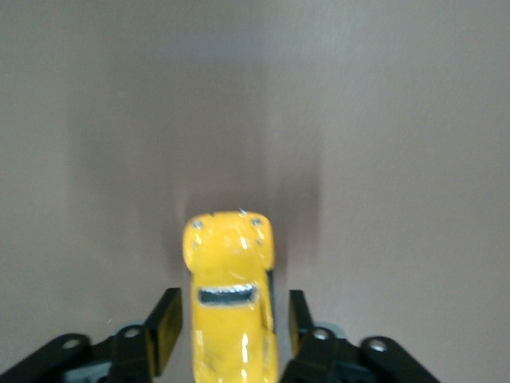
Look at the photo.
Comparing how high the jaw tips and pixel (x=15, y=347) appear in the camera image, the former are higher.
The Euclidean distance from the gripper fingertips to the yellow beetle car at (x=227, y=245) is 1.6 in.
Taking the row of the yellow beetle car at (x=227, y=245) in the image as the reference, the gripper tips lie below it.
